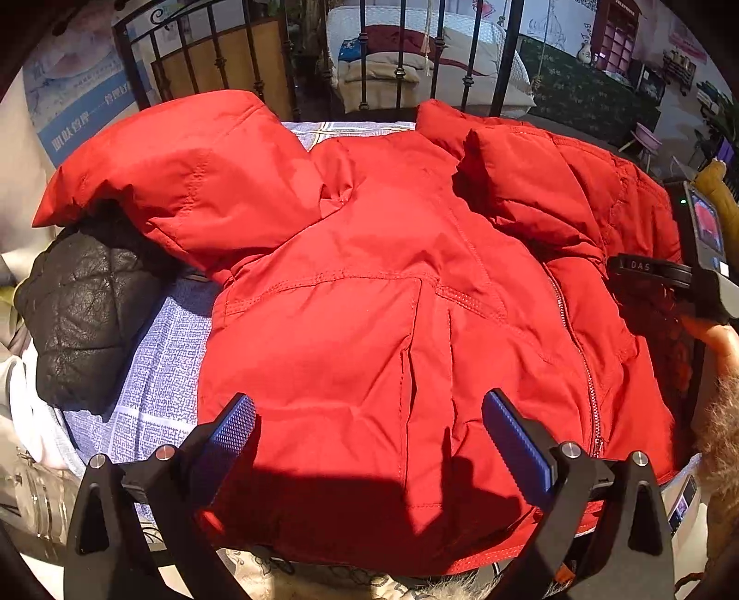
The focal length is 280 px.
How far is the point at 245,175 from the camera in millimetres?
176

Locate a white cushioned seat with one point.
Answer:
[462,51]

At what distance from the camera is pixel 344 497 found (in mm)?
116

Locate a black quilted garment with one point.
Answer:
[88, 314]

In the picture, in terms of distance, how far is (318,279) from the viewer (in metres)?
0.179

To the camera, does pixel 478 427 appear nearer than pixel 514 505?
No

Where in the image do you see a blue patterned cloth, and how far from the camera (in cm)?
[162,379], 19.7 cm

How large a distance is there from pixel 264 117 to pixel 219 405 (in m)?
0.259

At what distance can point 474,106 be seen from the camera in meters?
1.066

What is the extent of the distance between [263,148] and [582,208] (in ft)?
0.989

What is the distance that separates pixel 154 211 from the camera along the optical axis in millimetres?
160

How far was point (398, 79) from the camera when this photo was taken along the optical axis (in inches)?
25.91

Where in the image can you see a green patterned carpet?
(587, 93)

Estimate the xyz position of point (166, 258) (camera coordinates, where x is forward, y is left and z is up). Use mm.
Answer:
(228, 203, 52)

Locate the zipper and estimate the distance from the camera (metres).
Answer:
(578,351), 0.176 metres

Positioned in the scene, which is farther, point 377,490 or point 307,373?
point 307,373

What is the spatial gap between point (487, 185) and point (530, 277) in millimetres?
96

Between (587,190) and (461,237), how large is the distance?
0.170m

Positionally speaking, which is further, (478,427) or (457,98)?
(457,98)

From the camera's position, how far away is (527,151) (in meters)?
0.206

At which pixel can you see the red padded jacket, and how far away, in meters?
[370, 300], 0.171 meters

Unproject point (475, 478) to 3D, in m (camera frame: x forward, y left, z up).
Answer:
(0.120, -0.055, -0.087)

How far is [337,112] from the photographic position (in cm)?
109.6
